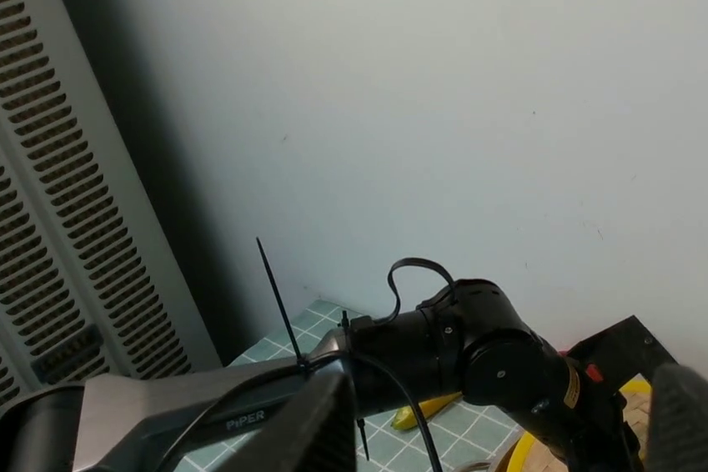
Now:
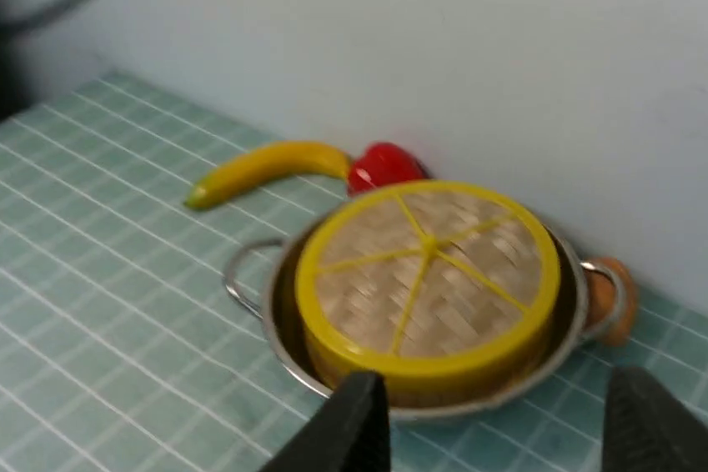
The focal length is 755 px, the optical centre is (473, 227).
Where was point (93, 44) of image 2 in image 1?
[304, 280]
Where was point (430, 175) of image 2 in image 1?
hidden
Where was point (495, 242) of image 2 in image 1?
hidden
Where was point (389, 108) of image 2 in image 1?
[566, 322]
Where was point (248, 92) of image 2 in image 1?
hidden
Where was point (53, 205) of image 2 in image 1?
hidden
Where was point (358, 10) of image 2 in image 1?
[531, 243]
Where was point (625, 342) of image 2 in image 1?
out of view
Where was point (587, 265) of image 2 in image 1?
out of view
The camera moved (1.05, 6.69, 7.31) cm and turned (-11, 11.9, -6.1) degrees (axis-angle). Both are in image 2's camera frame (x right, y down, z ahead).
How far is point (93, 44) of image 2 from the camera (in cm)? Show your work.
Same point in image 1: (304, 280)
Lens distortion: small
Without the rotation = (304, 280) rotated by (11, -11.9, 6.1) degrees = (129, 104)
Disparity in y = 104 - 44 = 60 px
Pixels from centre = 104 - 227 = -123 px
Depth = (focal length * move down - pixels from centre * move ahead) / disparity = (755 * 6.69 - (-123) * 7.31) / 60 = (5050.95 - (-899.13)) / 60 = 5950.08 / 60 = 99.2 cm
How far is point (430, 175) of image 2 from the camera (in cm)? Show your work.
Same point in image 1: hidden, so can't triangulate
Depth by eye: about 81.3 cm
